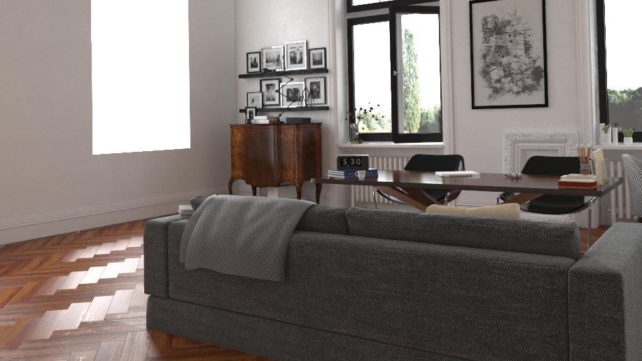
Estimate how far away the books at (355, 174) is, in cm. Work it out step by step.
Endpoints: (327, 175), (377, 173)
True size ≈ 43.1 cm
Apparent size = sqrt((377 - 327)^2 + (175 - 173)^2) = 50 px
Focal length ≈ 620 px
Distance from the camera = focal length * true size / apparent size = 620 * 43.1 / 50 = 534.4 cm
